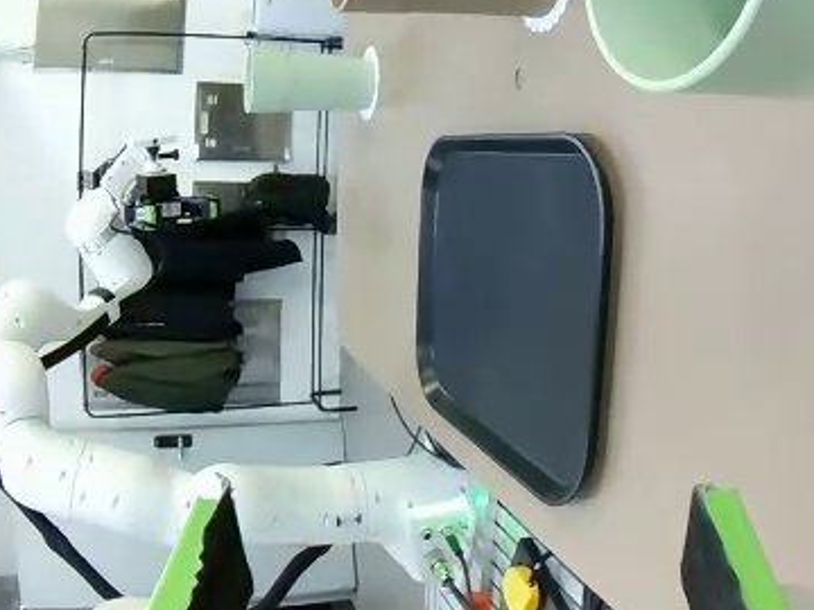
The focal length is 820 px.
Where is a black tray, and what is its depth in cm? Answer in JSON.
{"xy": [516, 227], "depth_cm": 64.6}
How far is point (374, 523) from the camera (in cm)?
104.7
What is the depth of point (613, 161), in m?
0.518
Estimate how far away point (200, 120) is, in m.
4.092
